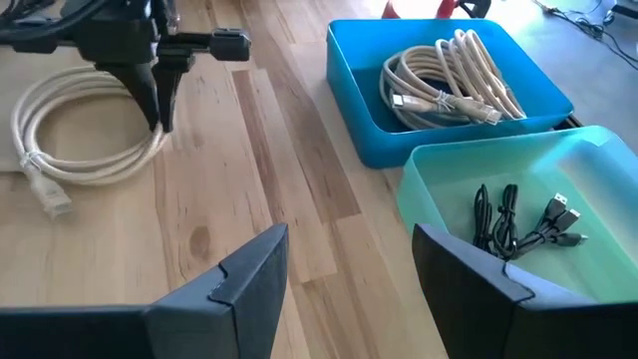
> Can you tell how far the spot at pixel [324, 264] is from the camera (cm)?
About 28.8 centimetres.
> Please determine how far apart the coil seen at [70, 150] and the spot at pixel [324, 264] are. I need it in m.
It's about 0.271 metres.
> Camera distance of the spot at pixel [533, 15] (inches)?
103.0 inches or so.
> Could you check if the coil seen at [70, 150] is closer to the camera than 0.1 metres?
Nope.
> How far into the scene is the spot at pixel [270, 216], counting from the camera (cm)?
30.6 centimetres.
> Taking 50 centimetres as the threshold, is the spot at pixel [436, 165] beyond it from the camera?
Nope.
